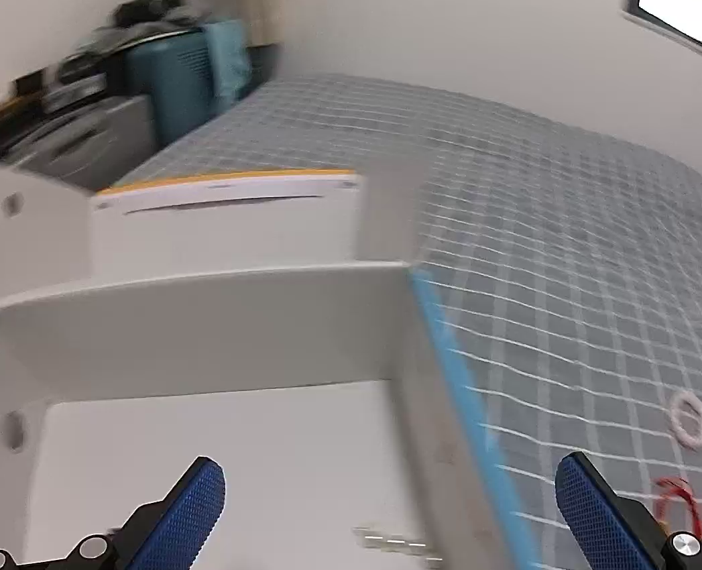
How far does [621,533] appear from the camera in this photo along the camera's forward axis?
6.0 cm

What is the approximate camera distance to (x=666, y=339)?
0.416m

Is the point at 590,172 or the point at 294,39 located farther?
the point at 294,39

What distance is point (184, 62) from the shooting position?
2.747 feet

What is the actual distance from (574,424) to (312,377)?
0.237m

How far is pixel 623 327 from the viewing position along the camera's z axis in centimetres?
42.8

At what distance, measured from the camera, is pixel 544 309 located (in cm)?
44.3

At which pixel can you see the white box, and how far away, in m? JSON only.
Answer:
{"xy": [229, 446], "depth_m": 0.290}

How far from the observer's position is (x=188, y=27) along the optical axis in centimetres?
86.0

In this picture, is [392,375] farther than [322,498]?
Yes

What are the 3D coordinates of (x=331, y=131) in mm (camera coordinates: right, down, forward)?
(-49, -354, 900)

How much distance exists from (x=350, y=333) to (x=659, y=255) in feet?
2.088

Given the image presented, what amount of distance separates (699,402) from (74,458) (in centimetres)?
62.3

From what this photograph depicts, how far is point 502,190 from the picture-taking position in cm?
71.3

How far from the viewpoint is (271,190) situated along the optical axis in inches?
18.95

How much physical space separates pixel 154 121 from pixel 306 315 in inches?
32.27

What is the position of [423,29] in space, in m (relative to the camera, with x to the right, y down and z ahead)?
(0.183, -0.739, 1.003)

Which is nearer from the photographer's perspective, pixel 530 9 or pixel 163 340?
pixel 163 340
